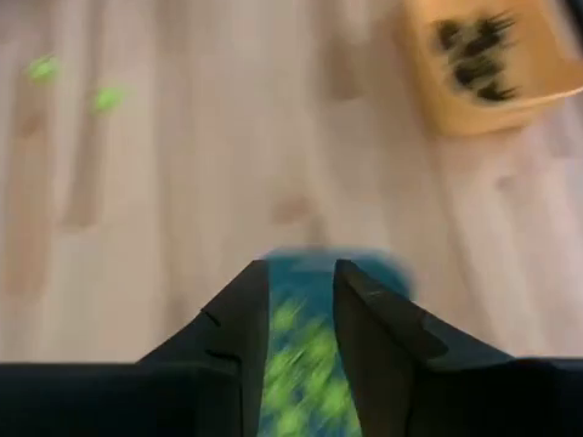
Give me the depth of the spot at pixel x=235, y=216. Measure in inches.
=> ~12.0 inches.
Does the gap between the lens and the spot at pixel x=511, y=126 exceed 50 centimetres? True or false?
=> False.
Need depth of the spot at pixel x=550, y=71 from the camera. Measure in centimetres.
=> ~30.0 centimetres.
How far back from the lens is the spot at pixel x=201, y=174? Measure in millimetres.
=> ~315 millimetres.
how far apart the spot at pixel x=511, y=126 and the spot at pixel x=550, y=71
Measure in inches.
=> ~1.9 inches.
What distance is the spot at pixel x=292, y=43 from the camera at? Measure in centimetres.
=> ~34.6 centimetres.
